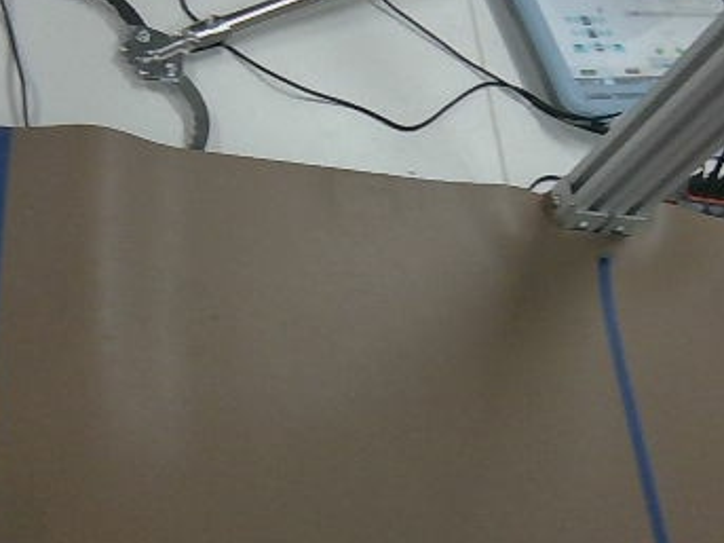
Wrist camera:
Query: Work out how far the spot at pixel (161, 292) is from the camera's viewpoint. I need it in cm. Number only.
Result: 55.7
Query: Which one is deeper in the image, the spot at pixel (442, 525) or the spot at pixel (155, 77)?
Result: spot at pixel (155, 77)
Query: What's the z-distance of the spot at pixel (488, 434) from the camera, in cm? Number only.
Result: 58.8
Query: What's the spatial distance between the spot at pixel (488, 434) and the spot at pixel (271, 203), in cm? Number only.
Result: 19.5
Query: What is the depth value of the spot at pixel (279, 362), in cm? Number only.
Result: 56.2
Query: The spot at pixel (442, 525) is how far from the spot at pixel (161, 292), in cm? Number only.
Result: 20.5
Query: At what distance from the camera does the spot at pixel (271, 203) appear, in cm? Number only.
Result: 61.3
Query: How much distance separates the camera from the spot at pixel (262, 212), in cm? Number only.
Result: 60.8
